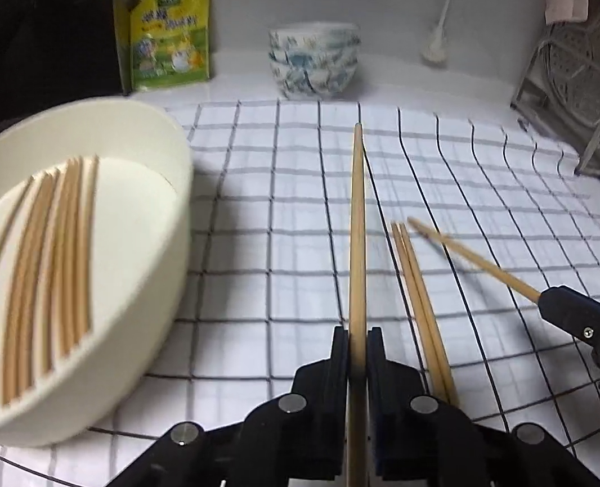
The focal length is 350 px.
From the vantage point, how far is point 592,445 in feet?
0.465

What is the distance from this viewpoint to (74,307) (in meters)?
0.182

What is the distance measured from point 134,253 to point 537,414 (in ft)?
0.966

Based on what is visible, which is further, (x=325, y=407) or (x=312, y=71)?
(x=312, y=71)

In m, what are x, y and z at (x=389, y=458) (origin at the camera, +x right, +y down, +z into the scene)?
(0.018, 0.047, 0.063)

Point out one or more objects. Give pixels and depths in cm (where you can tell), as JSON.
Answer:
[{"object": "single wooden chopstick", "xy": [358, 234]}, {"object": "checked cloth", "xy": [498, 189], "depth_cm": 33.3}, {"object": "cream oval bowl", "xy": [155, 301], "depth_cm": 15.9}, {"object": "stacked patterned bowls", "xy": [314, 62], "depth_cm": 36.8}, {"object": "yellow-green pouch", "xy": [169, 34], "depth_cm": 42.6}]

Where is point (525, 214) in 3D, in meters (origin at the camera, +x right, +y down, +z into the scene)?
(0.236, -0.032, 0.306)

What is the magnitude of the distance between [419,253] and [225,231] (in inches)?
6.05

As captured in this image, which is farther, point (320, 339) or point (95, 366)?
point (320, 339)

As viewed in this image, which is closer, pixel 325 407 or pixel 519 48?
pixel 325 407

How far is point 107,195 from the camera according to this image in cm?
25.9

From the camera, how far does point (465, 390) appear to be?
184 mm

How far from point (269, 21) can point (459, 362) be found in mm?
508

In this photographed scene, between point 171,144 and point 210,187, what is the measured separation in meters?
0.075

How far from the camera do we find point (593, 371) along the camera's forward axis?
182 mm

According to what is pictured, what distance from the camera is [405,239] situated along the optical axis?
26.8 cm

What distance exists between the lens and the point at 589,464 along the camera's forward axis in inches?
5.20

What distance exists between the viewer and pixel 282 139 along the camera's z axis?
356mm
